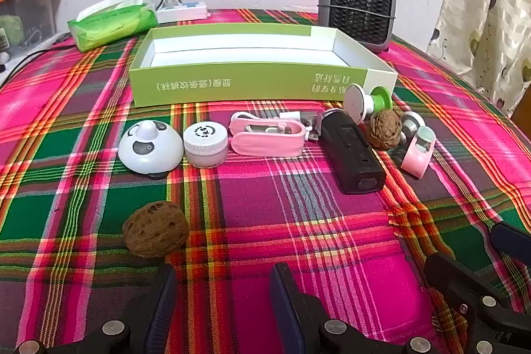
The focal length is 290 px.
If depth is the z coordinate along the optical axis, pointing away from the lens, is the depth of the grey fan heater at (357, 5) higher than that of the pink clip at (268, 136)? yes
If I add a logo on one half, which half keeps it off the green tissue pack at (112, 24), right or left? right
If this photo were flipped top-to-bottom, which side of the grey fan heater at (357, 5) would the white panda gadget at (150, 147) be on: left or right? left
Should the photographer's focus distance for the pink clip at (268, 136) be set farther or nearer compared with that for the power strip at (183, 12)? nearer
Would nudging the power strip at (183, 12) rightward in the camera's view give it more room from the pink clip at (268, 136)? no
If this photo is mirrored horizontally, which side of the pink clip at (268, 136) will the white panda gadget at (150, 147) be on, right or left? right
